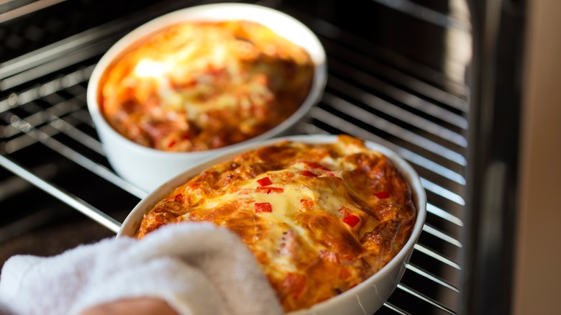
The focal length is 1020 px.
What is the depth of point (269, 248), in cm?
57.6
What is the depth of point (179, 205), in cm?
63.7
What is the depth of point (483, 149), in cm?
48.6
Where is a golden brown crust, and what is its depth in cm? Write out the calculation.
Location: (303, 216)
Opposite edges: (158, 203), (413, 222)
Size in the image = √((413 - 158)² + (222 - 203)²) = 256 px
Physical size ≈ 15.5 cm
Distance = focal length × physical size / size in the image = 1020 × 15.5 / 256 = 61.8 cm
